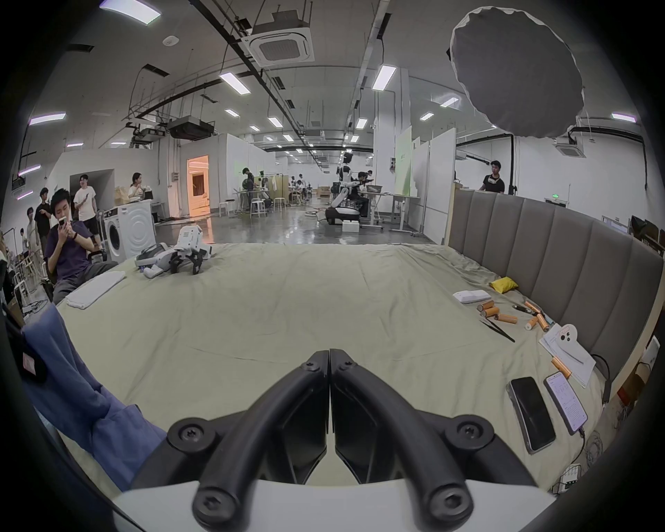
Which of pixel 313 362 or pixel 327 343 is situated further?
pixel 327 343

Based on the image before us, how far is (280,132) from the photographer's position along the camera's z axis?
19.797 feet

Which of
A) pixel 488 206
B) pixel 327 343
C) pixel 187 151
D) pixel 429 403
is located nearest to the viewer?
pixel 429 403

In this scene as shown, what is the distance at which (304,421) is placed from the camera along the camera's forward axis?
2.62 inches

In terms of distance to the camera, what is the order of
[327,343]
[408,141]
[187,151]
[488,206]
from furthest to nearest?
1. [187,151]
2. [408,141]
3. [488,206]
4. [327,343]

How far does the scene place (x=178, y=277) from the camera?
60.3 cm

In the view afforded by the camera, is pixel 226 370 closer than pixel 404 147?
Yes

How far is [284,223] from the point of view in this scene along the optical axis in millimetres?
4249

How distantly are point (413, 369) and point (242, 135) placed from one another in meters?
8.30

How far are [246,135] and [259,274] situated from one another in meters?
7.76

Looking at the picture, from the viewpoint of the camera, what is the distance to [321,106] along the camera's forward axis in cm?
559.6

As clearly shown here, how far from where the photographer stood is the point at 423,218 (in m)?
3.27

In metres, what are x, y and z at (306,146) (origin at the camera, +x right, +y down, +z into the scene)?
(-0.948, -4.248, 6.086)

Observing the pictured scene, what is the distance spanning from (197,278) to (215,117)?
7667 millimetres

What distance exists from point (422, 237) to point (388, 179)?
2.70 metres

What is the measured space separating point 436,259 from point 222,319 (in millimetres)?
863

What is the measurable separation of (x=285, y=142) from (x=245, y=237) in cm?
502.4

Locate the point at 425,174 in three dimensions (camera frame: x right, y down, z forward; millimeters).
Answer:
(1645, -1632, 2991)

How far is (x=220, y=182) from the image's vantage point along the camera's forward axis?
568.4 centimetres

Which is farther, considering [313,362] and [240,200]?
[240,200]

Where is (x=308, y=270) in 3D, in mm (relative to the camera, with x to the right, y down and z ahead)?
(-87, 14, 705)

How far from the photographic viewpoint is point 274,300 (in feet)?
1.69

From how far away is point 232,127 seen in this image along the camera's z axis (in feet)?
17.99
